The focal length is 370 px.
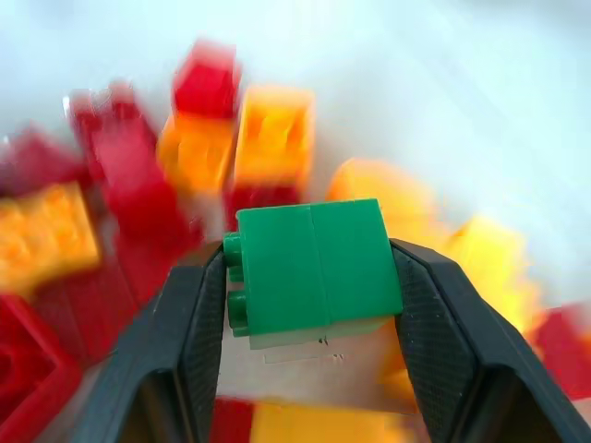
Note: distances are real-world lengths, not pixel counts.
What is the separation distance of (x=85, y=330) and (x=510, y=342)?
0.115 m

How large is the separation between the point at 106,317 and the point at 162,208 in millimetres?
42

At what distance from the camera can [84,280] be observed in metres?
0.122

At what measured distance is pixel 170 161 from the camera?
148mm

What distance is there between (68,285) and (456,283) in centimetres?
11.7

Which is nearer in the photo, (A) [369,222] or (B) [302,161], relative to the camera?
(A) [369,222]

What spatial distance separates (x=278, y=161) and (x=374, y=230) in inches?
2.65

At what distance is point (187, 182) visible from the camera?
147 mm

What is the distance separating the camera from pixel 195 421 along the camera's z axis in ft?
0.208

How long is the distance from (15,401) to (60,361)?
0.049 ft

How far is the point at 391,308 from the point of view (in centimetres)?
8.5

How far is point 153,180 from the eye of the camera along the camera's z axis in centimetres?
13.2

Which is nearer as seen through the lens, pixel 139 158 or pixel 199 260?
pixel 199 260

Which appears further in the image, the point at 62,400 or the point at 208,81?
the point at 208,81

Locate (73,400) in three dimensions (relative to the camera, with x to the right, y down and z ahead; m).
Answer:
(-0.062, 0.052, 0.104)

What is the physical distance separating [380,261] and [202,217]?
3.20 inches

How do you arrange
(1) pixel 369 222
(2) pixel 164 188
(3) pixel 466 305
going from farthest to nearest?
(2) pixel 164 188
(1) pixel 369 222
(3) pixel 466 305

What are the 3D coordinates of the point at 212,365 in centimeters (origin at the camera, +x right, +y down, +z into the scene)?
(-1.6, 3.0, 7.5)

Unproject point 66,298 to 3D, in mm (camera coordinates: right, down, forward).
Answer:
(-73, 26, 118)

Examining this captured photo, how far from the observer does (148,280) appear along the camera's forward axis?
0.409 feet

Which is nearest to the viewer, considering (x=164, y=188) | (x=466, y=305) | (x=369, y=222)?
(x=466, y=305)

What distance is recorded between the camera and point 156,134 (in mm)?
166

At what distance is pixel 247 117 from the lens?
0.158 metres
